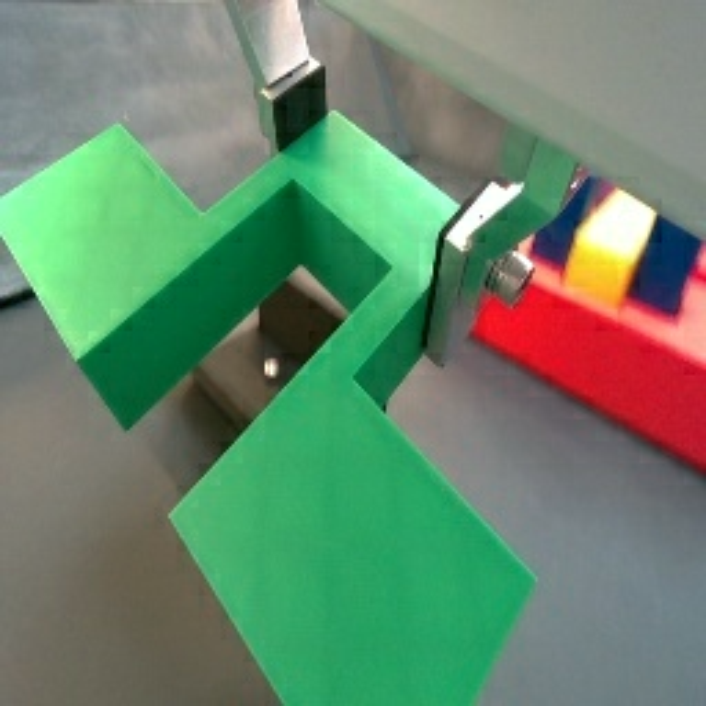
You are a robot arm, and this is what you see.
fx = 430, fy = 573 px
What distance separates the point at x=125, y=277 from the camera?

0.128 metres

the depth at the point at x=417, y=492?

0.100 metres

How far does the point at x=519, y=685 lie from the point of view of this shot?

0.180 metres

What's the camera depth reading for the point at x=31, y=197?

0.142 metres

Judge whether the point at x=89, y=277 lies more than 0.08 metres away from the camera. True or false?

True

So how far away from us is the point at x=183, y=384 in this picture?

0.289 metres

